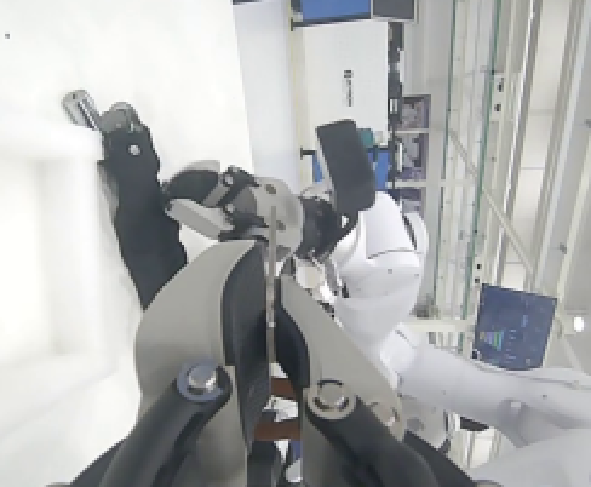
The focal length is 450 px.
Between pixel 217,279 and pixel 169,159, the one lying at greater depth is pixel 169,159.
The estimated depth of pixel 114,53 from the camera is 0.394m.
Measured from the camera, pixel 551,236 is 5.267m away.
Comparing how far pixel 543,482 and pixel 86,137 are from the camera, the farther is pixel 543,482.
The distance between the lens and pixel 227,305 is 0.103m.
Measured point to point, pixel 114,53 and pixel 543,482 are 0.601m apart.
